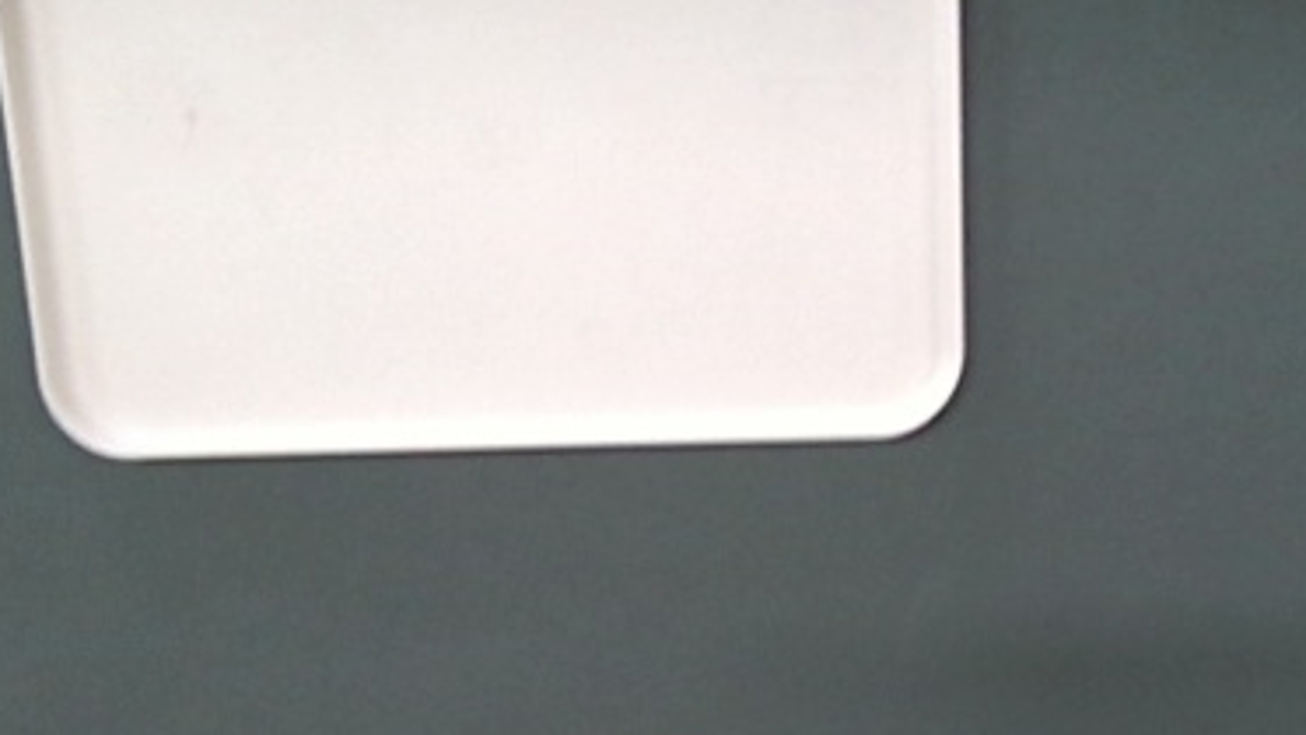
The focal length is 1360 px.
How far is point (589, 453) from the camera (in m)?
0.57
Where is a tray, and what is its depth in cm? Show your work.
Location: (481, 96)
Edges: (4, 108), (956, 82)
Span in the image = √((956 - 4)² + (108 - 82)²) = 952 px
Physical span ≈ 38.5 cm
Depth = focal length × physical span / span in the image = 1360 × 38.5 / 952 = 55.0 cm
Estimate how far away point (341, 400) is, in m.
0.57
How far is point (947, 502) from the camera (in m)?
0.57
